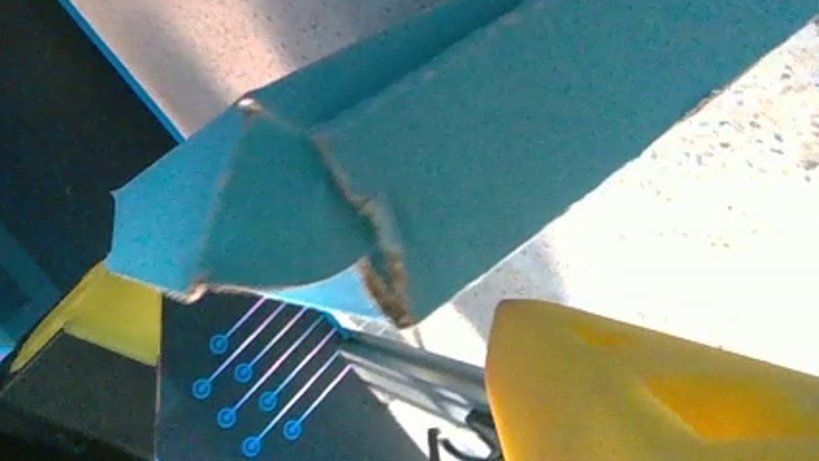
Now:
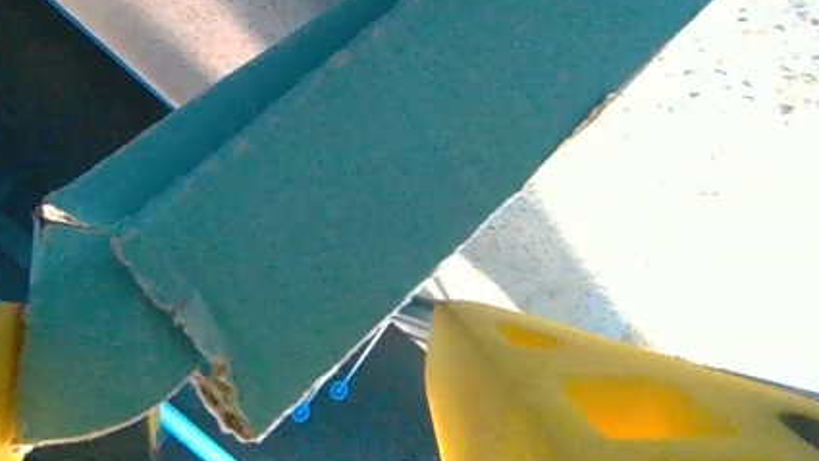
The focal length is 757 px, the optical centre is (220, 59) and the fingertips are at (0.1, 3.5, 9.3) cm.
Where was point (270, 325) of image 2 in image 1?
[438, 232]
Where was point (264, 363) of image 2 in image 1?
[431, 264]
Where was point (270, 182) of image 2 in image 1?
[447, 111]
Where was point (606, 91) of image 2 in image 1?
[712, 87]
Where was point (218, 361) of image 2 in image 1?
[395, 251]
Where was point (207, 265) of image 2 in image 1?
[392, 170]
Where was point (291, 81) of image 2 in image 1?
[459, 35]
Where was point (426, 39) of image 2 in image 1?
[582, 20]
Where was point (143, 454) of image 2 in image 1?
[148, 428]
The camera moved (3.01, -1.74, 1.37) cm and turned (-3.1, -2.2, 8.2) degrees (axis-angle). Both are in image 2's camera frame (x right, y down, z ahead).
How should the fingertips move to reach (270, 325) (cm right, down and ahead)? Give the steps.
Match in image 1: (438, 232)
Lens distortion: small
With the camera's turn undone = (438, 232) rotated by (3.1, 2.2, -8.2) degrees = (487, 157)
Disparity in x = 487 - 270 = 217 px
Pixels from centre = 487 - 220 = 267 px
Depth = (focal length × move right - pixels from centre × move ahead) / disparity = (757 × 3.01 - 267 × 1.37) / 217 = (2278.57 - 365.79) / 217 = 1912.78 / 217 = 8.8 cm
Right of the camera = (x - centre x) × depth / focal length = (270 - 220) × 8.8 / 757 = 0.6 cm
Down from the camera = (y - centre y) × depth / focal length = (325 - 59) × 8.8 / 757 = 3.1 cm
From the fingertips = (right, down, depth) - fingertips = (0.6, 3.1, 8.8) - (0.1, 3.5, 9.3) = (0.5, -0.4, -0.5) cm
Between the fingers? yes
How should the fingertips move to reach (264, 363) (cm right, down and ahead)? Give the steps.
Match in image 1: (431, 264)
Lens distortion: small
With the camera's turn undone = (431, 264) rotated by (3.1, 2.2, -8.2) degrees = (484, 189)
Disparity in x = 484 - 264 = 220 px
Pixels from centre = 484 - 220 = 264 px
Depth = (focal length × move right - pixels from centre × move ahead) / disparity = (757 × 3.01 - 264 × 1.37) / 220 = (2278.57 - 361.68) / 220 = 1916.89 / 220 = 8.7 cm
Right of the camera = (x - centre x) × depth / focal length = (264 - 220) × 8.7 / 757 = 0.5 cm
Down from the camera = (y - centre y) × depth / focal length = (363 - 59) × 8.7 / 757 = 3.5 cm
From the fingertips = (right, down, depth) - fingertips = (0.5, 3.5, 8.7) - (0.1, 3.5, 9.3) = (0.4, 0.0, -0.6) cm
Between the fingers? yes
